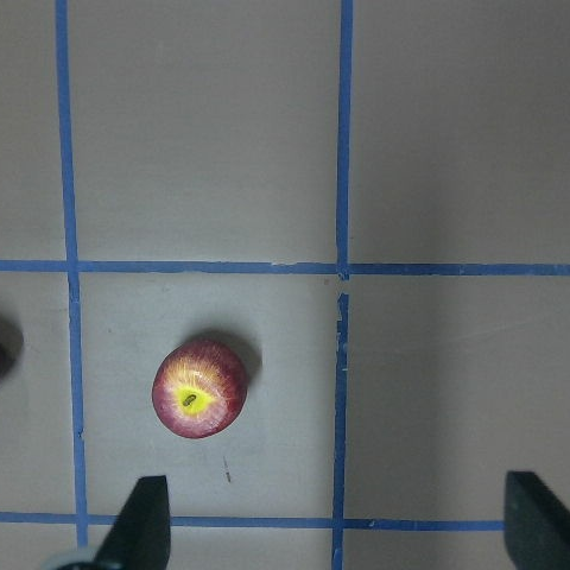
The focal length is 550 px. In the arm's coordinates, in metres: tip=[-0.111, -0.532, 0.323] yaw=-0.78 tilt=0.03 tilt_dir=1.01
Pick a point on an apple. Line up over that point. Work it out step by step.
Apple: at (201, 379)
Where the gripper would land: (310, 321)
Error right in the image ≈ -0.090 m
Error up in the image ≈ -0.037 m
Image right, in the arm's axes = (cos(yaw), sin(yaw)) = (cos(-0.78), sin(-0.78)) = (0.711, -0.703)
Image up, in the arm's axes = (-sin(yaw), cos(yaw)) = (0.703, 0.711)
Move = error right · image right + error up · image up = -0.090 · (0.711, -0.703) + (-0.037) · (0.703, 0.711) = (-0.090, 0.037) m
New position = tip + move = (-0.111, -0.532) + (-0.090, 0.037) = (-0.201, -0.495) m
Distance to move = √((-0.090)² + 0.037²) = 0.097 m
Lined up before moving (within 0.02 m)? 0.097 ≥ 0.02, so no
